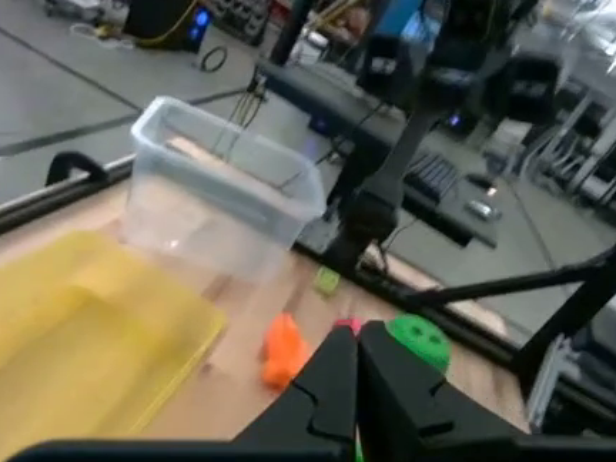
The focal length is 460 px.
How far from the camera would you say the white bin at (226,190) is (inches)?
22.2 inches
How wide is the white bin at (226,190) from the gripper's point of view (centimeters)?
21.6 centimeters
